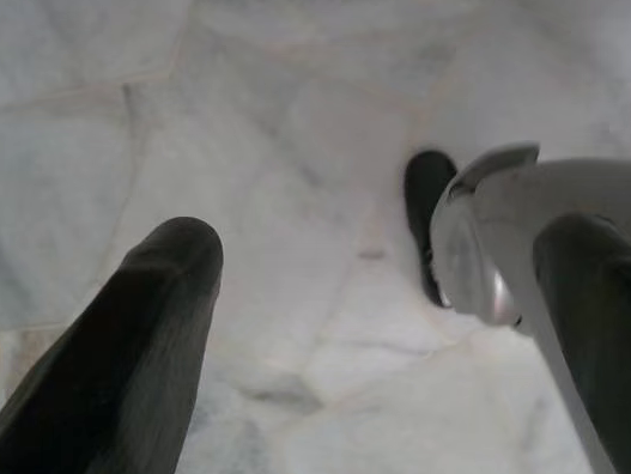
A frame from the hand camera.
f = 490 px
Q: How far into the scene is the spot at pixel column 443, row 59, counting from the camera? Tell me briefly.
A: That's 52.7cm.
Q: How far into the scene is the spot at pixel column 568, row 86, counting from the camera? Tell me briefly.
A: That's 51.6cm.
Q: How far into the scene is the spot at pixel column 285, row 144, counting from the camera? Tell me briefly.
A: That's 57.4cm.
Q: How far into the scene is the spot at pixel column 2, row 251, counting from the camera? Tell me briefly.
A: That's 65.4cm.
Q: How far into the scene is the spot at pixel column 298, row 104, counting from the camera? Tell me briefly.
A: That's 56.2cm.
